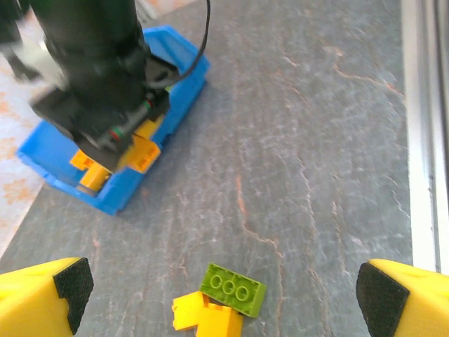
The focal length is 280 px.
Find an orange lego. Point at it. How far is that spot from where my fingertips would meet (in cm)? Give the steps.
Where the fingertips would meet: at (224, 271), depth ~ 9.4 cm
Orange lego: at (207, 319), depth ~ 26.3 cm
Ahead = object depth - fingertip depth = 26.3 - 9.4 = 16.9 cm
Right of the fingertips ~ -1.4 cm
Down from the fingertips ~ 11.0 cm
Total distance = sqrt(ahead**2 + right**2 + down**2) = sqrt(16.9**2 + (-1.4)**2 + 11.0**2) = 20.2 cm
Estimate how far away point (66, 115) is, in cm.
20.2
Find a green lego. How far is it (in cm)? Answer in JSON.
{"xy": [233, 288], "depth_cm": 27.7}
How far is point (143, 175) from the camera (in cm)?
45.5
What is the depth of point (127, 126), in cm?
21.1
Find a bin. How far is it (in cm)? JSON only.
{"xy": [42, 151], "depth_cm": 52.1}
